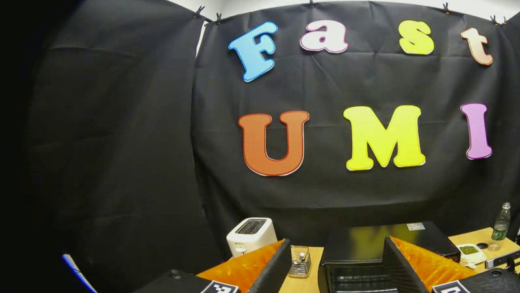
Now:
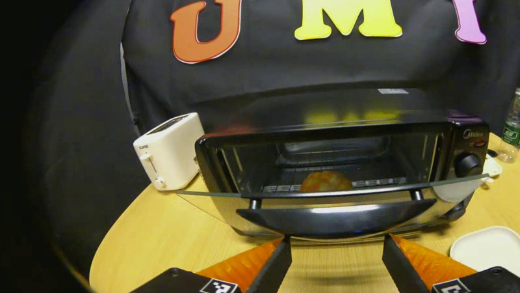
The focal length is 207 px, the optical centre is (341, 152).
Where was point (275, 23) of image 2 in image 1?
[331, 152]
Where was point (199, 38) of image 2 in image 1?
[268, 153]
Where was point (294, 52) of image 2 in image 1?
[345, 178]
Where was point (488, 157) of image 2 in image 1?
[478, 250]
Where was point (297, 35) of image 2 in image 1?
[348, 166]
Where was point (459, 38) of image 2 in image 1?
[469, 157]
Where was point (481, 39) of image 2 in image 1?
[488, 152]
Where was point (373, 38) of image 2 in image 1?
[404, 168]
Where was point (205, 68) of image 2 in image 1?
[273, 181]
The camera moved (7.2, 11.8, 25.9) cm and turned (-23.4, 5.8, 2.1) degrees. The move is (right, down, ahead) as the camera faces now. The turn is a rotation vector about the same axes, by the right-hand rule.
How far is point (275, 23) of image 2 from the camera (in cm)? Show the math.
In image 1: (331, 152)
Lens distortion: too large to triangulate
Depth by eye ≈ 47.1 cm
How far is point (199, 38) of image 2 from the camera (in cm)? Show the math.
In image 1: (268, 153)
Lens distortion: too large to triangulate
Depth by eye ≈ 44.0 cm
